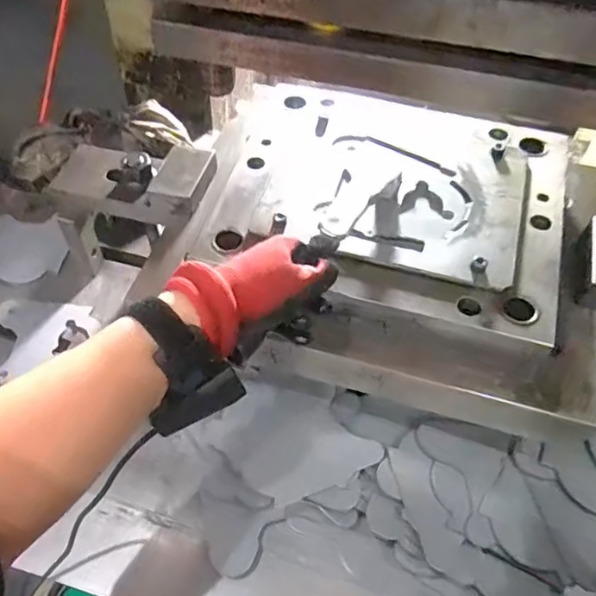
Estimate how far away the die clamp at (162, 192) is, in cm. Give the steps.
Opposite edges: (54, 178), (206, 190)
Real span ≈ 17.6 cm
Span in pixels = √((206 - 54)² + (190 - 178)²) = 152 px
Focal length ≈ 550 px
Distance from the camera = focal length · real span / span in pixels = 550 · 17.6 / 152 = 63.7 cm
